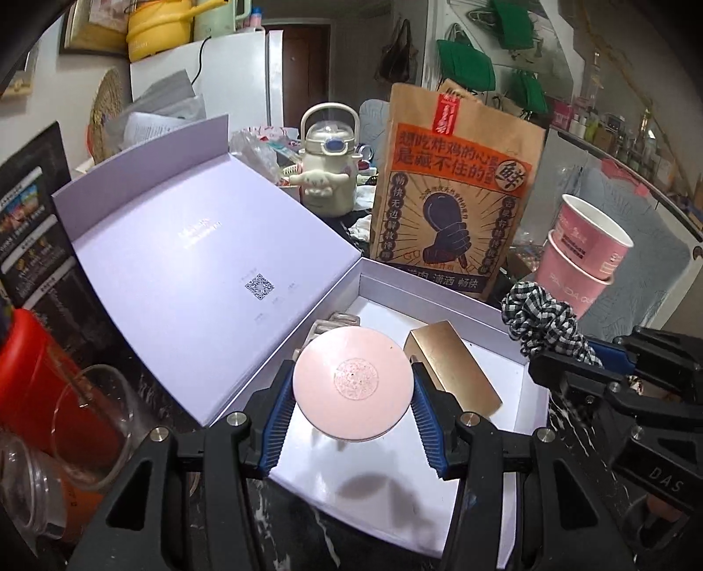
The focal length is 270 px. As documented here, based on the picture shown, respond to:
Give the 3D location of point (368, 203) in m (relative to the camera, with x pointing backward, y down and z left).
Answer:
(-0.503, -0.183, -0.035)

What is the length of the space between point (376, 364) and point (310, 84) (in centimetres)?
393.2

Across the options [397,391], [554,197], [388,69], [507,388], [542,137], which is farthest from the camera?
[388,69]

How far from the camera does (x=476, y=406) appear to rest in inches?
7.26

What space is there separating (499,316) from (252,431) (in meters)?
0.247

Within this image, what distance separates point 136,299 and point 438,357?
254mm

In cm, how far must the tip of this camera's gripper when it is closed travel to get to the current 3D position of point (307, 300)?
11.1

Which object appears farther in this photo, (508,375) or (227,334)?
(508,375)

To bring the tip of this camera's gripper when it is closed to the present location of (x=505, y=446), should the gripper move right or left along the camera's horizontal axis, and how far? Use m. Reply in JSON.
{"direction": "right", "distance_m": 0.049}

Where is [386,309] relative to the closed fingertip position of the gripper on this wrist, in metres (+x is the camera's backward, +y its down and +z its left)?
(-0.177, -0.021, -0.041)

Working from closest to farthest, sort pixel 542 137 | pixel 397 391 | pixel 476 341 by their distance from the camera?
pixel 397 391 < pixel 542 137 < pixel 476 341

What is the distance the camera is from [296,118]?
3.001 m

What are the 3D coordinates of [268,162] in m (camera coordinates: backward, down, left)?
(-0.352, -0.200, 0.122)

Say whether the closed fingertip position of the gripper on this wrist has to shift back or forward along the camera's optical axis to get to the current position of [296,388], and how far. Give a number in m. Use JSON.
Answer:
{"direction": "back", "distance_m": 0.029}

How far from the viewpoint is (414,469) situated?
0.183 metres

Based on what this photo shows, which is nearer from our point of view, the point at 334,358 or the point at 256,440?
the point at 256,440

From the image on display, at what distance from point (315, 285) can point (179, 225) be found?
0.144m

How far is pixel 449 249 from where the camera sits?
26.8cm

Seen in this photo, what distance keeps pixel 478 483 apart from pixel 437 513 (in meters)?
0.166

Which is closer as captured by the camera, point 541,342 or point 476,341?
point 541,342

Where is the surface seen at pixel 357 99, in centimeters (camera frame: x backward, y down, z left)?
(-238.7, -217.0, -8.0)

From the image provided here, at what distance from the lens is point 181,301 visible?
0.181 meters

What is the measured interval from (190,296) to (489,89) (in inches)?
81.86

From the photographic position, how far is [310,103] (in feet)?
9.637

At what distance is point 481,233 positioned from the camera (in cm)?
25.2

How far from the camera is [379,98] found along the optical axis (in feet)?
6.637

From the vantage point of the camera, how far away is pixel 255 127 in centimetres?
67.7
